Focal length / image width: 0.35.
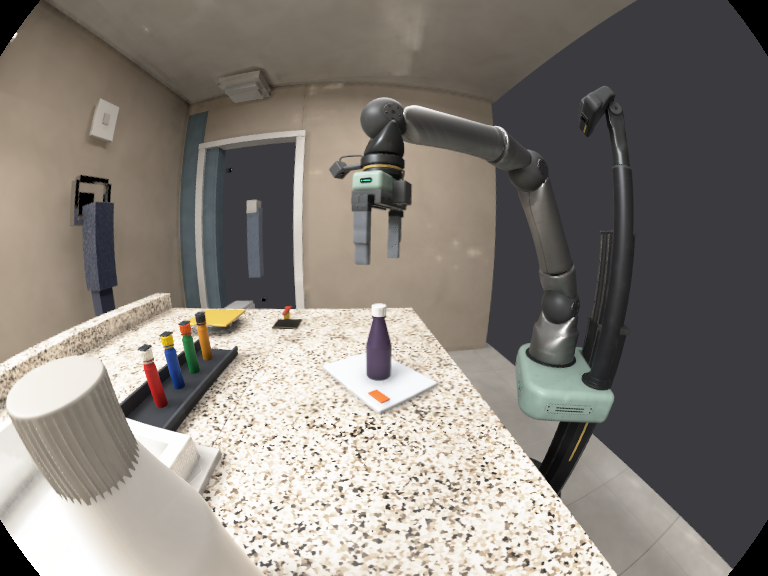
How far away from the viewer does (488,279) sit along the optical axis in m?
2.609

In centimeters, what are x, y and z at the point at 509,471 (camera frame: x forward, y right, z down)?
(24.0, 14.6, 21.3)

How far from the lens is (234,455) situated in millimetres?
253

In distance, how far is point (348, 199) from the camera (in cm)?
230.6

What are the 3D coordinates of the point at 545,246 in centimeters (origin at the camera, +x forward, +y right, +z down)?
(56.8, 39.0, -10.0)

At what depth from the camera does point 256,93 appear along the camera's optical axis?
1.815m

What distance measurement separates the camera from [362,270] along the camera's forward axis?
2446 mm

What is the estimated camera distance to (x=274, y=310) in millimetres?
883

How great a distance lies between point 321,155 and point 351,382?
2277mm

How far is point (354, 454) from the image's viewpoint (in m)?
0.284

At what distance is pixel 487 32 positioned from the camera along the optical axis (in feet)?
3.877

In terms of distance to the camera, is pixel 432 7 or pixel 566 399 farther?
pixel 432 7

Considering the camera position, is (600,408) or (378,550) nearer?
(378,550)

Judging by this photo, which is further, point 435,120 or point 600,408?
point 600,408

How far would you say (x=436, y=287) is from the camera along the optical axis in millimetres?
2560

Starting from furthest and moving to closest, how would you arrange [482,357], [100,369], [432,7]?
[482,357] > [432,7] > [100,369]

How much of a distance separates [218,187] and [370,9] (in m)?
2.045

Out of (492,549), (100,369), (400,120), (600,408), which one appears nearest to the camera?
(100,369)

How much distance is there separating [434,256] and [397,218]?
209.2 centimetres

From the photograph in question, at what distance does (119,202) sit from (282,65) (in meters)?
1.720

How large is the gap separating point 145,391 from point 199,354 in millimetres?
186

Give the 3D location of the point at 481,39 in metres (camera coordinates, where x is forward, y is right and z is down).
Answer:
(1.277, 0.707, -1.802)

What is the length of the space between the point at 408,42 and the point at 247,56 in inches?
50.15
